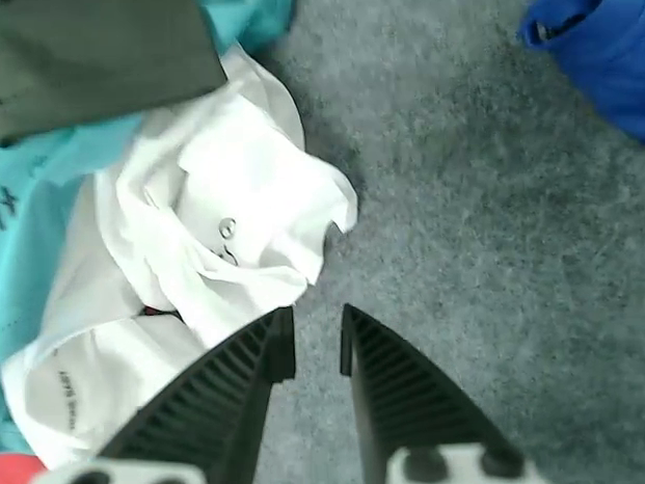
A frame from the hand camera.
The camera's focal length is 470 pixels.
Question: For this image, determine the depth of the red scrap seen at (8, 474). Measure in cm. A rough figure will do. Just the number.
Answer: 25

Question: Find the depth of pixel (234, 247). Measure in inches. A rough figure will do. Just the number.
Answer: 10

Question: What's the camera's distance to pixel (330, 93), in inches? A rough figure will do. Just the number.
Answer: 11

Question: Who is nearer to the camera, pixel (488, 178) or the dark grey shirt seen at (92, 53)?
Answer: dark grey shirt seen at (92, 53)

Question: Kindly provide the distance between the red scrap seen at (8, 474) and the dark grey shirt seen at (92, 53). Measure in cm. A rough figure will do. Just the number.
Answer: 23

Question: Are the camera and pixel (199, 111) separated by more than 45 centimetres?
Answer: Nope

